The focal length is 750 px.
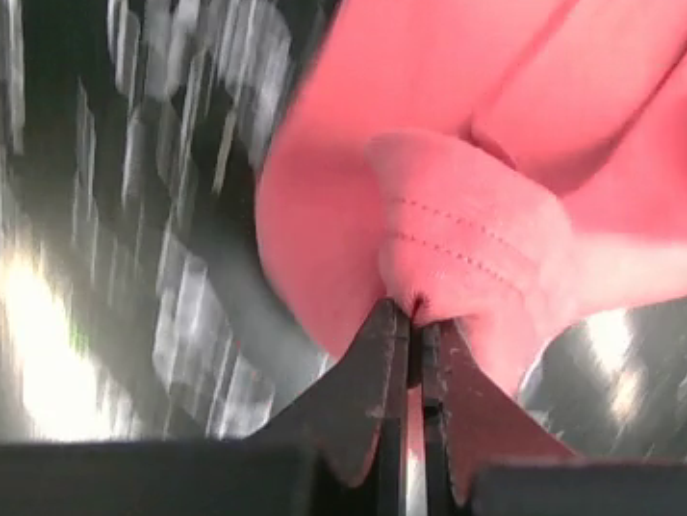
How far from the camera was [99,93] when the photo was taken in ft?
1.058

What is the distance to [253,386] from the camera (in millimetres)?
352

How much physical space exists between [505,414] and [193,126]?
268 mm

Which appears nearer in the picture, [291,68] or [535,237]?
[535,237]

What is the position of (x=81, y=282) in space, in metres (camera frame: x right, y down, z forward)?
(-0.110, 0.010, 0.331)

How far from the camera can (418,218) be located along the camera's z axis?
0.422 ft

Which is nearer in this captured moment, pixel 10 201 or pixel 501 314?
pixel 501 314

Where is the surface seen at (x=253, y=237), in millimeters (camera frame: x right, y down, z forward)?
(-40, -9, 343)

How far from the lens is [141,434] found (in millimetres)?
345

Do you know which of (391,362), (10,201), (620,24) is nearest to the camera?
(391,362)

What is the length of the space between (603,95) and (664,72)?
0.022m

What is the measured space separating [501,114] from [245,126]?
152 millimetres

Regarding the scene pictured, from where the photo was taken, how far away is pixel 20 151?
0.320 m

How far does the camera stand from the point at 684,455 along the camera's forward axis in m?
0.407

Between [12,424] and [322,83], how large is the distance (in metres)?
0.209

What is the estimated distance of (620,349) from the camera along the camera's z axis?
390 mm

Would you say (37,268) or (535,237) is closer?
(535,237)

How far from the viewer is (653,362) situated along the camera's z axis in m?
0.395

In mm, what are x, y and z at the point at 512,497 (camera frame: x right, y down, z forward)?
(8, 11, 34)

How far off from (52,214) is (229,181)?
7.3cm

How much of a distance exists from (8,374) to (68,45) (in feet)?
0.456

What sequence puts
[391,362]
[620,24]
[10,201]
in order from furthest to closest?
[10,201] → [620,24] → [391,362]

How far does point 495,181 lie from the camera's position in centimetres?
12.9
